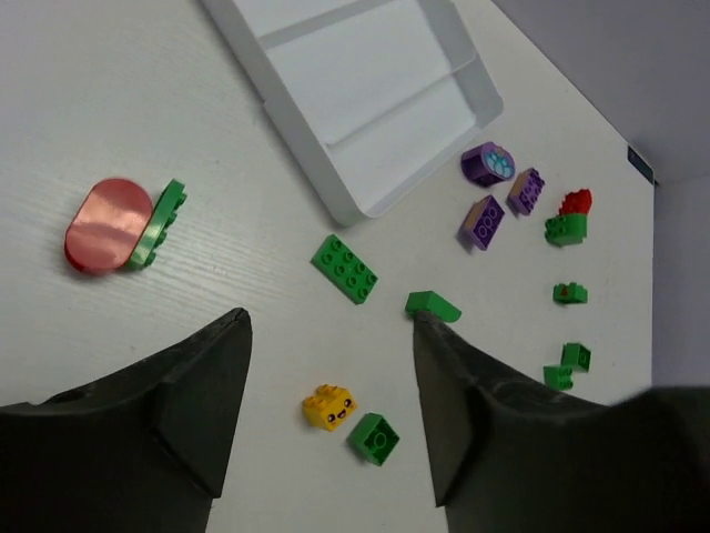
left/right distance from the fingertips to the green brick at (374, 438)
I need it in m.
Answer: 0.029 m right
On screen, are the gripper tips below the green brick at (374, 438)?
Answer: no
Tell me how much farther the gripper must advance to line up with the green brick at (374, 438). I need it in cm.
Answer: 4.6 cm
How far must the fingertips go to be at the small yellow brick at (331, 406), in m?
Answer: 0.221 m
